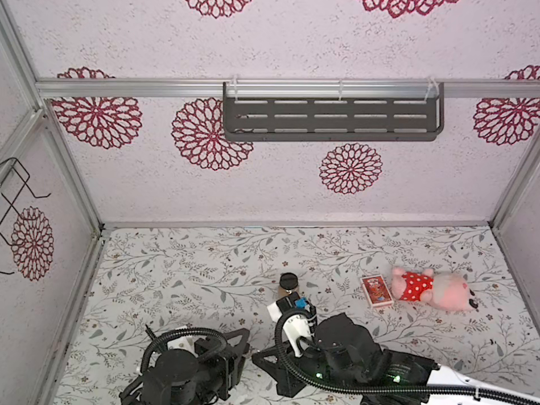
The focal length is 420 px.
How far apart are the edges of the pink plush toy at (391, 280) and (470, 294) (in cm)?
18.7
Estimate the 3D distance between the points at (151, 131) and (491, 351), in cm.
97.2
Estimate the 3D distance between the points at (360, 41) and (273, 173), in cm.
38.9
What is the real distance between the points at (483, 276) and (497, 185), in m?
0.27
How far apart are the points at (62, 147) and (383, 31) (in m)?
0.79
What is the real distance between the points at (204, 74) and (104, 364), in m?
0.69
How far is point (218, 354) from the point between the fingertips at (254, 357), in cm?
8.7
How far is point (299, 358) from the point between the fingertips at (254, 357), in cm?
10.8
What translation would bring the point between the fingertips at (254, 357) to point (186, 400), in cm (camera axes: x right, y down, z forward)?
-8.4, 2.8, -13.7
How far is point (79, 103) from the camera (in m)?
0.98
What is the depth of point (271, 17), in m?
0.85
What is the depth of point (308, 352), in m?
0.64
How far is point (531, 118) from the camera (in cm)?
103.2
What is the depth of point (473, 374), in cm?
94.2
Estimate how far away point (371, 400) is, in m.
0.55
